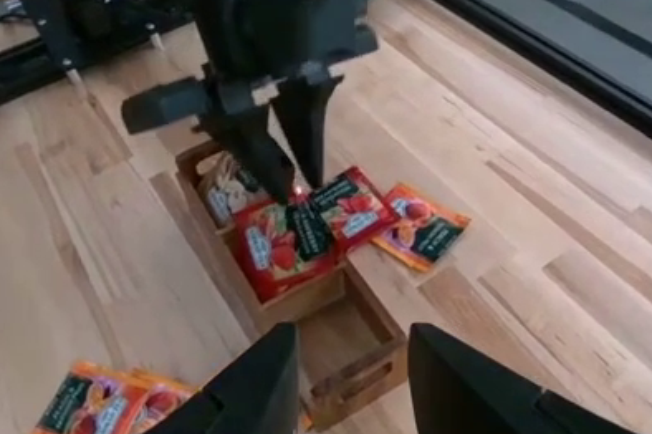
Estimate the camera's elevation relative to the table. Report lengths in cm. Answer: 37.5 centimetres
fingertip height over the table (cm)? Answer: 27.4 centimetres
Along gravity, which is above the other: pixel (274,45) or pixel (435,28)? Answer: pixel (274,45)
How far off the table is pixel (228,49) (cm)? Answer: 18.6 centimetres
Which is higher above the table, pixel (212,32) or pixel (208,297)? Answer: pixel (212,32)
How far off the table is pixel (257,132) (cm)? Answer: 14.1 centimetres
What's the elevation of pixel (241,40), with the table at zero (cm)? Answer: 18.9 centimetres
